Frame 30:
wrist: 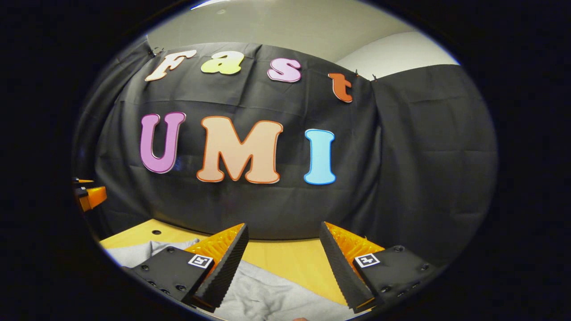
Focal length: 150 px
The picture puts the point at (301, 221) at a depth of 663 mm.
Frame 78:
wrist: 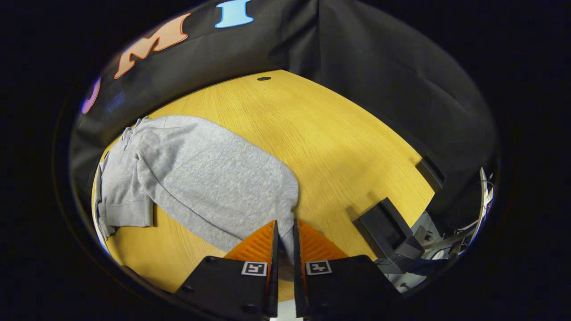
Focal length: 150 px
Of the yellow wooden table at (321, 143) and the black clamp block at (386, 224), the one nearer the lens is the black clamp block.
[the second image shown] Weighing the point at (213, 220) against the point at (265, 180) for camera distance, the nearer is the point at (213, 220).
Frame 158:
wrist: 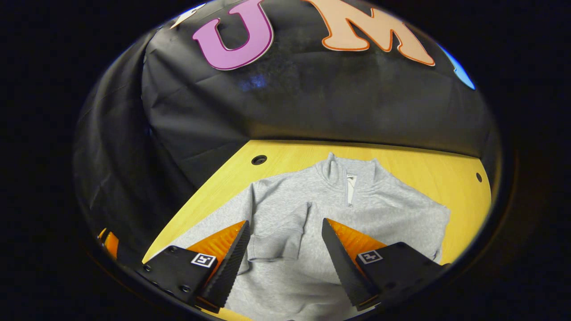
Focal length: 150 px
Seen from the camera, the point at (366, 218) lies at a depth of 218 mm.
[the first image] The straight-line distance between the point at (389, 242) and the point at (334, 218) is 493 mm.
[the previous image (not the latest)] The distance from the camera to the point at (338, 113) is 311 mm.
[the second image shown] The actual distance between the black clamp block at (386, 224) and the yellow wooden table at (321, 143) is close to 183 mm.
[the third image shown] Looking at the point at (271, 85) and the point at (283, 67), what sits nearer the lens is the point at (283, 67).
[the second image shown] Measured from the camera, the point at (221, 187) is 177 mm away.
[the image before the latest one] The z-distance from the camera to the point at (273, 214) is 157 mm.
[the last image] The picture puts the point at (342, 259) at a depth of 73 mm.
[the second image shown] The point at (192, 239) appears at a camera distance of 137 mm.
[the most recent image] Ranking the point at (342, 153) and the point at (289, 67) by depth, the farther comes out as the point at (342, 153).
